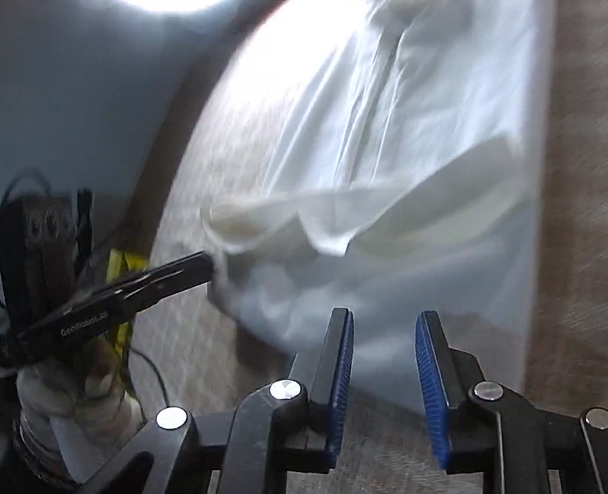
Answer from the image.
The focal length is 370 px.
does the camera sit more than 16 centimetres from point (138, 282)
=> Yes
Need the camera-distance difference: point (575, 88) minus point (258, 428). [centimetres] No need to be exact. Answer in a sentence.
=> Along the optical axis, point (575, 88) lies beyond point (258, 428) by 5 centimetres.
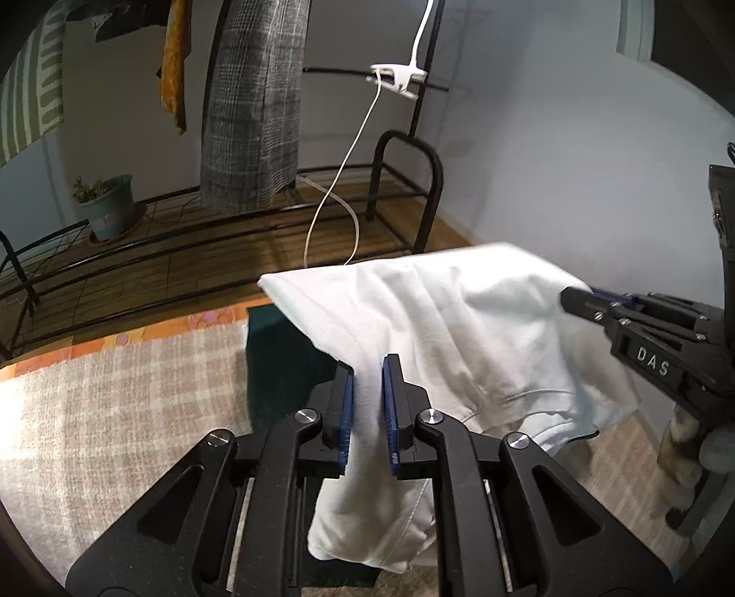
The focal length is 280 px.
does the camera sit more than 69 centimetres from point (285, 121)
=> No
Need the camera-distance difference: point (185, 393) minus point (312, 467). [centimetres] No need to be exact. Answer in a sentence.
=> Along the optical axis, point (185, 393) lies beyond point (312, 467) by 12 centimetres.
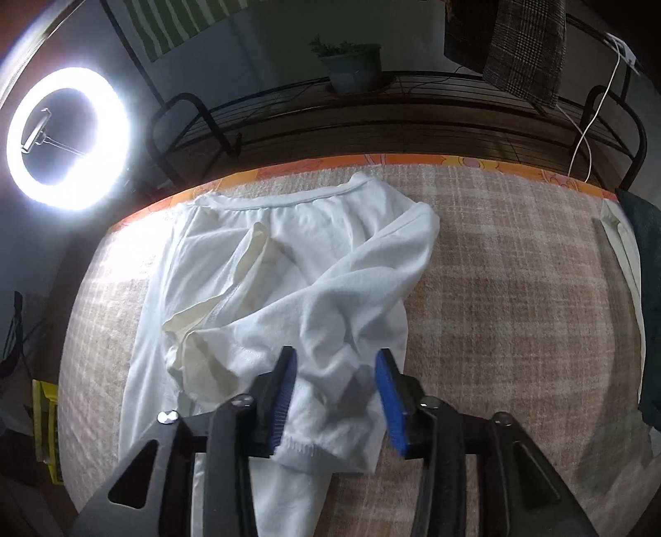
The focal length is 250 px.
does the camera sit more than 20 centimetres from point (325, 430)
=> No
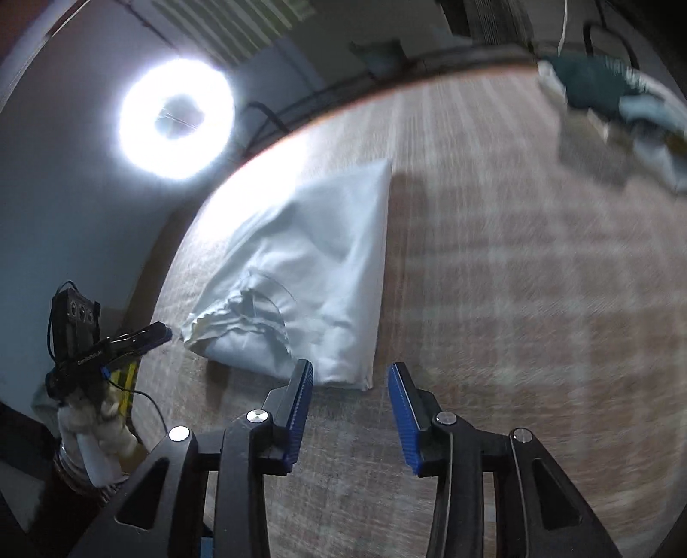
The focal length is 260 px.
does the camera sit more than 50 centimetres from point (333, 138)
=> No
